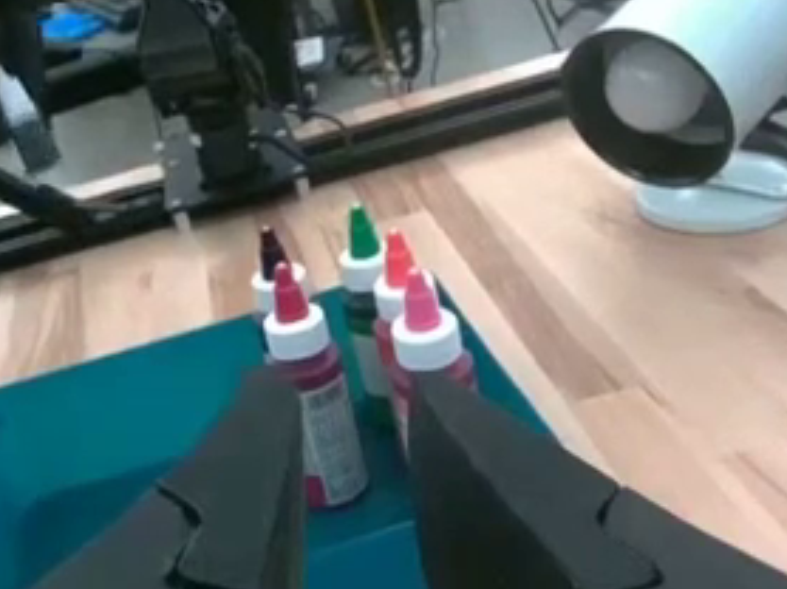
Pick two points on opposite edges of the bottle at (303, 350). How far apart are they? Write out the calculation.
Real size ≈ 11.8 cm
Opposite edges: (282, 263), (341, 502)
Apparent size = √((341 - 282)² + (502 - 263)²) = 246 px
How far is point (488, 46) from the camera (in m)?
3.478
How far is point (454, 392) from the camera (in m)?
0.099
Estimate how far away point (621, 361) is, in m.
0.483
